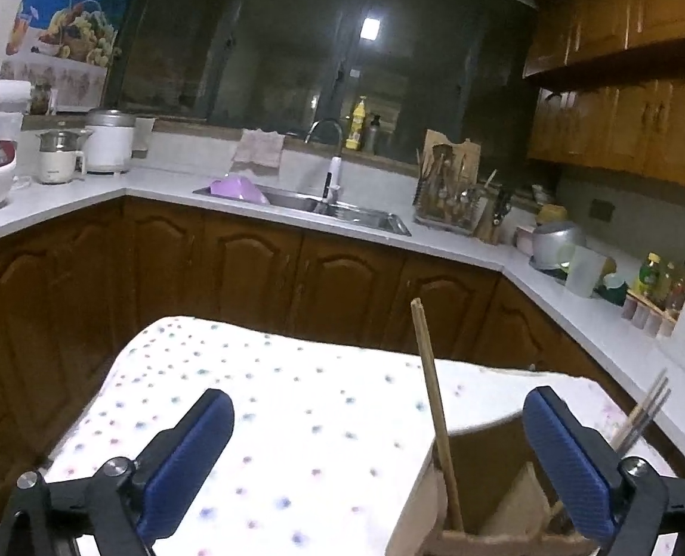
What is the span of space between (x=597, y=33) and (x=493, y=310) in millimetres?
1184

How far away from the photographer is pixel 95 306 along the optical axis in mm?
1117

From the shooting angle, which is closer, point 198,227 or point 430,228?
point 198,227

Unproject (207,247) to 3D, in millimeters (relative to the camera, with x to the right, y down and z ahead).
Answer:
(-474, -108, 1236)

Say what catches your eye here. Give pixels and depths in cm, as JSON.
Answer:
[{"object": "white dotted cloth-covered counter", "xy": [274, 432], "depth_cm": 37.0}]

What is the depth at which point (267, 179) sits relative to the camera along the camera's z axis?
1680 millimetres

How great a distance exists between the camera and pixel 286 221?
1.20 m

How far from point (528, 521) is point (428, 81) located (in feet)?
6.35

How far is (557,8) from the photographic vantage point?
3.909ft

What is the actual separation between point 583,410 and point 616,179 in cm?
134.6

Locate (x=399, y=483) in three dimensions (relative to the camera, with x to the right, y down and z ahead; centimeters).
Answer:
(5.5, 21.1, 33.3)

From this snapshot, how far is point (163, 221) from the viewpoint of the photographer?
3.948 ft

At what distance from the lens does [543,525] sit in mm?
157

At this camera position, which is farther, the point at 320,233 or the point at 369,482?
the point at 320,233

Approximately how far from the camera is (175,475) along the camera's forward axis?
72 millimetres

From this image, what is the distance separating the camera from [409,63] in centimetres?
165.6

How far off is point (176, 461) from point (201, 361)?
1.361 ft

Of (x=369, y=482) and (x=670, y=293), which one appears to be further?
(x=670, y=293)
